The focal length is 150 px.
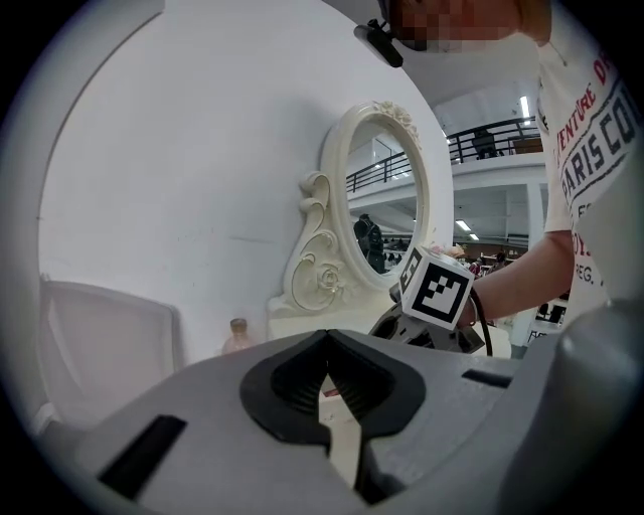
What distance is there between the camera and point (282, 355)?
6.7cm

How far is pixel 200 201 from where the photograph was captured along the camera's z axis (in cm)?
24.5

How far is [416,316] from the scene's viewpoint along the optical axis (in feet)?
0.452

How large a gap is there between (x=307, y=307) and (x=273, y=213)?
224 mm

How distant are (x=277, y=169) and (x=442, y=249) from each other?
0.773 metres

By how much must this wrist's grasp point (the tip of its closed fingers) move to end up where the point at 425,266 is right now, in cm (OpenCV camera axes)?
(9.6, -4.4, 2.9)

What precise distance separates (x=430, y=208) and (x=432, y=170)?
0.720ft

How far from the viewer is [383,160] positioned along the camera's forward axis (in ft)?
1.583

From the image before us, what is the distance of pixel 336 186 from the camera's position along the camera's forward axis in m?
0.327

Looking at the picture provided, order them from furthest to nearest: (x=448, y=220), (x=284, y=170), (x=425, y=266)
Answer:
(x=448, y=220)
(x=284, y=170)
(x=425, y=266)

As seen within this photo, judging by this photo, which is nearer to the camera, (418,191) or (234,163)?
(234,163)

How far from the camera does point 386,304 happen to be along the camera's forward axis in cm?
49.4

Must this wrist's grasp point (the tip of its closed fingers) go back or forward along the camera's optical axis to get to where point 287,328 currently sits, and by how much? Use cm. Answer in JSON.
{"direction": "forward", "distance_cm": 17.9}

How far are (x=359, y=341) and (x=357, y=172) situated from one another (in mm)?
456

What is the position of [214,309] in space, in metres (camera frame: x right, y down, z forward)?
(-0.232, 0.113, 0.275)

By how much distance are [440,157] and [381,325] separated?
1061mm

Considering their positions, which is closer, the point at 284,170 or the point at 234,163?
the point at 234,163

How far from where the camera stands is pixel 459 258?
57.6 cm

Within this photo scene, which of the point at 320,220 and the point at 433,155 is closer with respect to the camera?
the point at 320,220

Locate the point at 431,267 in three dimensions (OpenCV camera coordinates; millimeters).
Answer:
(110, 11, 136)

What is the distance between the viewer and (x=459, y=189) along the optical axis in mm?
2090

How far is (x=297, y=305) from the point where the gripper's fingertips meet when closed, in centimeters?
22.7

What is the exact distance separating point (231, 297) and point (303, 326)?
0.548 feet

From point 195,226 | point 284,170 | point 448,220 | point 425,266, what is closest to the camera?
point 425,266

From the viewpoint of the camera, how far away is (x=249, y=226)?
0.980ft

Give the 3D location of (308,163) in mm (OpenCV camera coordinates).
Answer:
(-38, -232, 343)

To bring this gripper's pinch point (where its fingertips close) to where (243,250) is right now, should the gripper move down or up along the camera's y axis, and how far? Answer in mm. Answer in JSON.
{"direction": "up", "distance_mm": 65}
